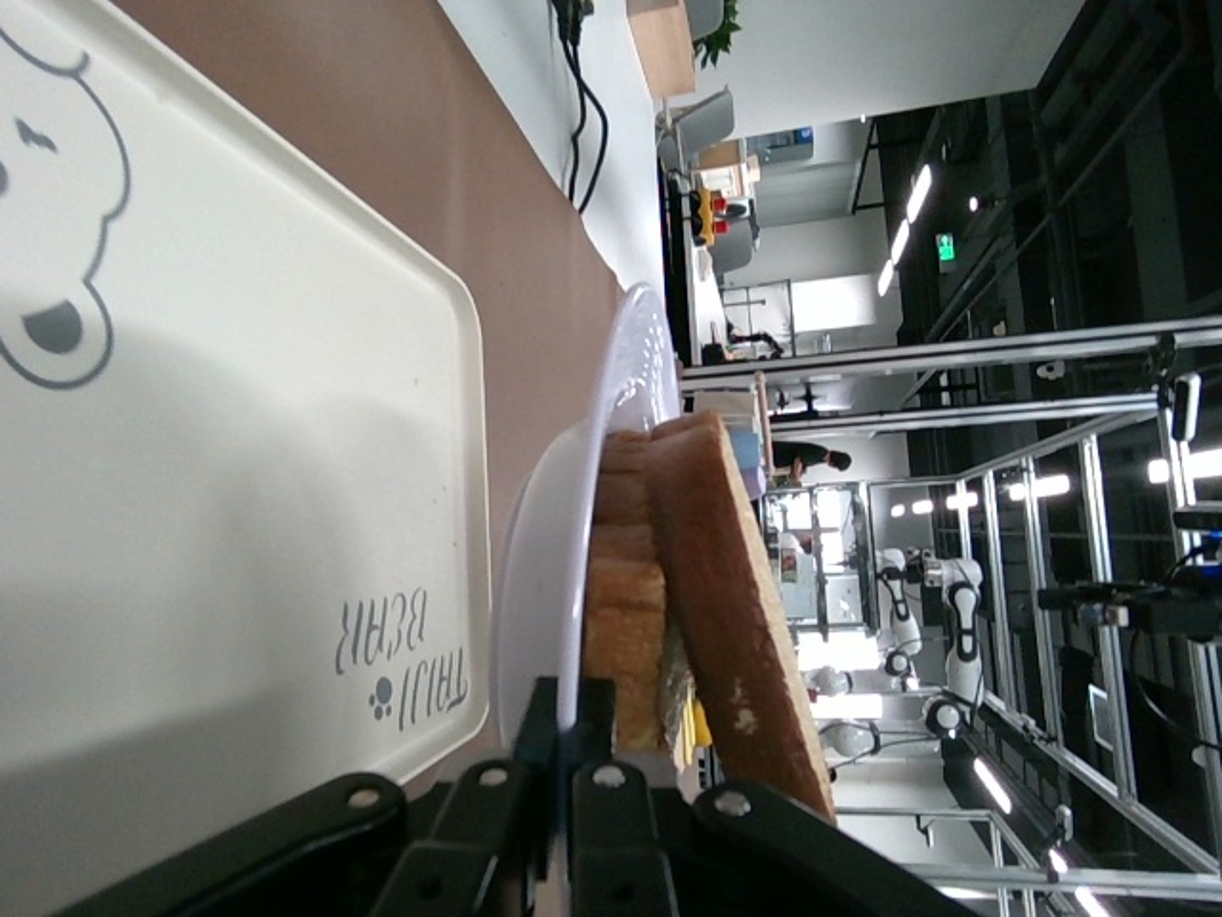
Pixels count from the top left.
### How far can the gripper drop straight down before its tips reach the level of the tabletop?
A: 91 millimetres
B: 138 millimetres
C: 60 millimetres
B

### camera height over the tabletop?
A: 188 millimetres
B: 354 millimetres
A

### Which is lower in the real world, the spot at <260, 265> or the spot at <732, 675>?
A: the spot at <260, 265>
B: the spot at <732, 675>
A

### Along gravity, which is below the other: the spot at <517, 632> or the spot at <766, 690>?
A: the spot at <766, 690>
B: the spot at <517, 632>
B

